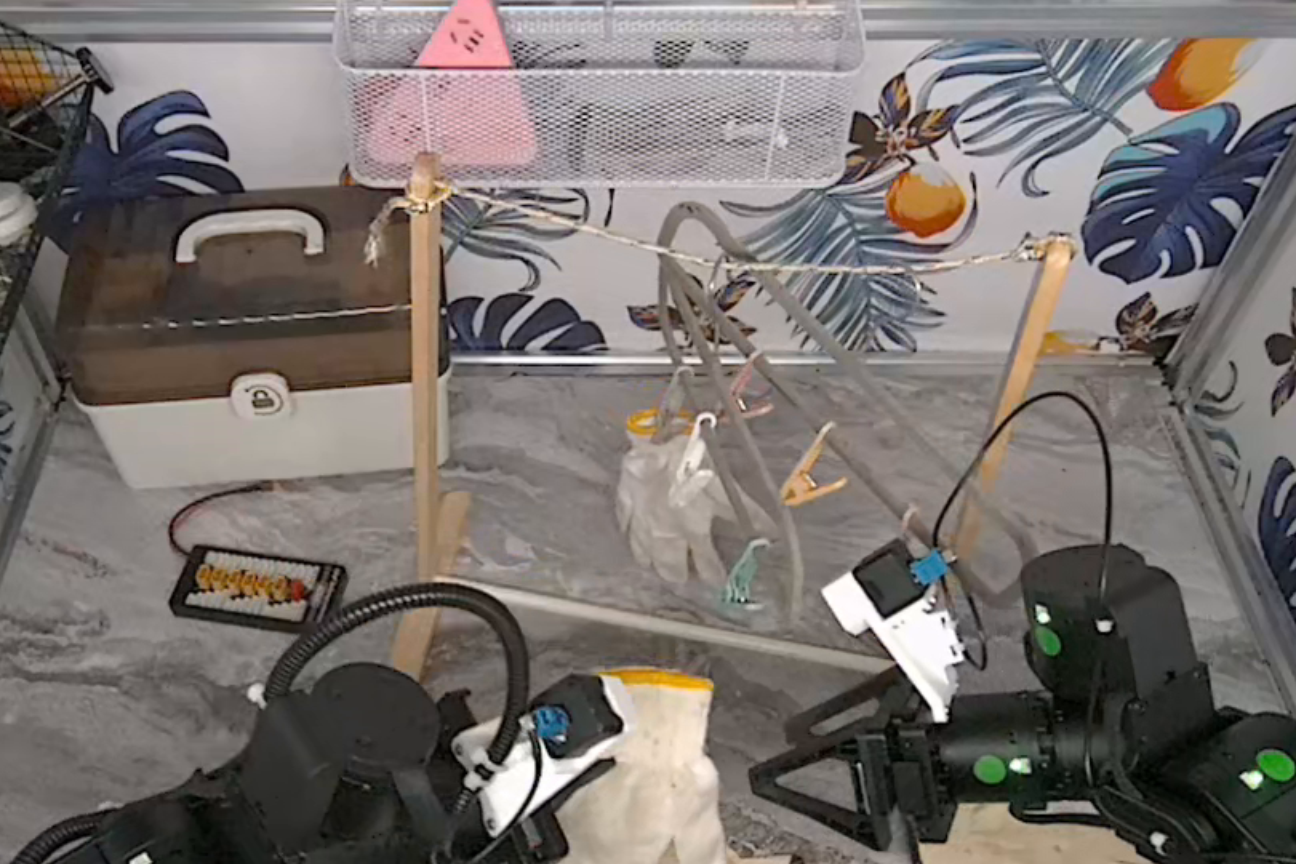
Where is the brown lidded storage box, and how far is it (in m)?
(221, 332), 0.973 m
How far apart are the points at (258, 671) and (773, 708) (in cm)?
43.5
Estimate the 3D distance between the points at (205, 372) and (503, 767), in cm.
58.6
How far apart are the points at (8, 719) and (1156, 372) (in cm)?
116.7
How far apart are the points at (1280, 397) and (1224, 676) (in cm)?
29.0
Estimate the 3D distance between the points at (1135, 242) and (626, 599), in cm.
61.5
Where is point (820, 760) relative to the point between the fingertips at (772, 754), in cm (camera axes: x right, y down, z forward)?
1.4, -1.0, -6.4
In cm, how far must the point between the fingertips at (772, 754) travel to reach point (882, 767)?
9.9
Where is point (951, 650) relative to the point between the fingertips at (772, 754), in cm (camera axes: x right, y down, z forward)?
8.4, -6.7, -5.7
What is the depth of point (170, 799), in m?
0.530
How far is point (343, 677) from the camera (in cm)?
51.1
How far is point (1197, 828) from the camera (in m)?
0.512
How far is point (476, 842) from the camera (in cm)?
58.1
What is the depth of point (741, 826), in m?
0.928
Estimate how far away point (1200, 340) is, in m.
1.210
